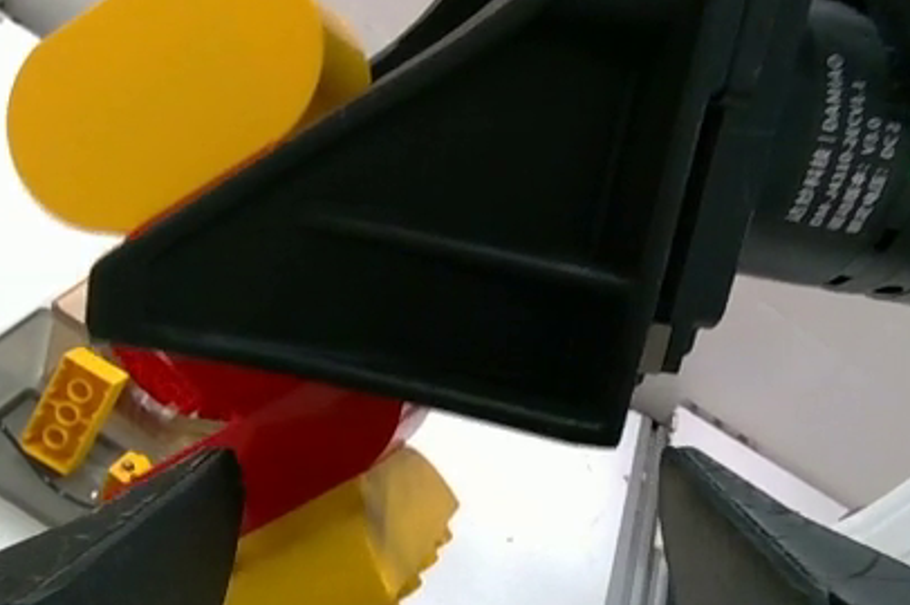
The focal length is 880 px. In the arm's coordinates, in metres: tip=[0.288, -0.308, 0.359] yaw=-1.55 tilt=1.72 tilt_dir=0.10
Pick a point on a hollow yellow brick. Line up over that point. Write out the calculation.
Hollow yellow brick: at (75, 406)
Going straight down, the gripper lands at: (442, 464)
Error right in the picture: about -0.091 m
Error up in the picture: about 0.247 m
Picture right, in the arm's axes = (cos(yaw), sin(yaw)) = (cos(-1.55), sin(-1.55)) = (0.021, -1.000)
Picture up, in the arm's axes = (-sin(yaw), cos(yaw)) = (1.000, 0.021)
Move = error right * picture right + error up * picture up = -0.091 * (0.021, -1.000) + 0.247 * (1.000, 0.021) = (0.245, 0.096) m
Target = tip + move = (0.288, -0.308) + (0.245, 0.096) = (0.533, -0.212) m
Length of the move = sqrt(0.245^2 + 0.096^2) = 0.263 m
Lined up before moving (within 0.02 m)? 0.263 >= 0.02, so no
